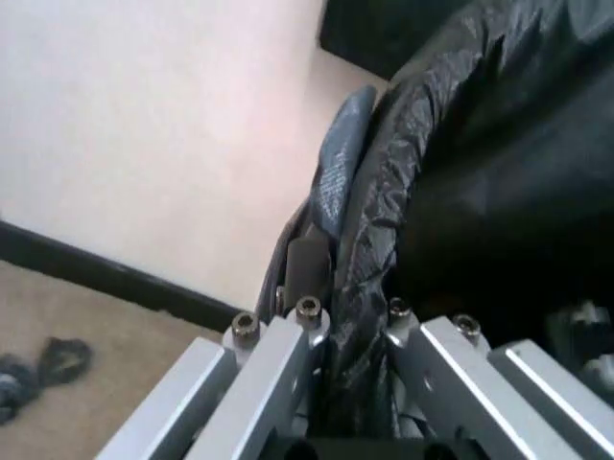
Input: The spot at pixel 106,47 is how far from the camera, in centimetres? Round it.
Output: Close to 40 centimetres.
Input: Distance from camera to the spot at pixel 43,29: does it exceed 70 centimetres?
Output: No.
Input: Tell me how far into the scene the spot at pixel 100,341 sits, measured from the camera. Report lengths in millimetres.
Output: Roughly 472 millimetres.
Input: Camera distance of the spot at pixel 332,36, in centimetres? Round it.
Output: Estimated at 36 centimetres.
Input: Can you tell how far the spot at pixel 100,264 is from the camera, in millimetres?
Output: I'd estimate 510 millimetres.
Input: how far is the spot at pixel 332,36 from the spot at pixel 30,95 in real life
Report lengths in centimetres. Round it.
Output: Just about 41 centimetres.
